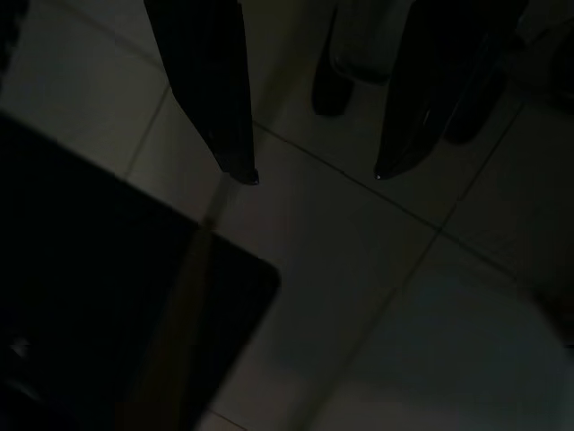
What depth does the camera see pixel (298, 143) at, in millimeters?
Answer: It's 687 millimeters away.
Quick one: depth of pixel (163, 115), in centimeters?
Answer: It's 70.6 centimeters away.
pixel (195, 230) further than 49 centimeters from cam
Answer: Yes.
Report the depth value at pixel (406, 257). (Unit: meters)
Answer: 0.711 meters.
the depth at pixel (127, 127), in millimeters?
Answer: It's 718 millimeters away.
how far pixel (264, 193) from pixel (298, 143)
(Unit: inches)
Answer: Looks like 4.7 inches.
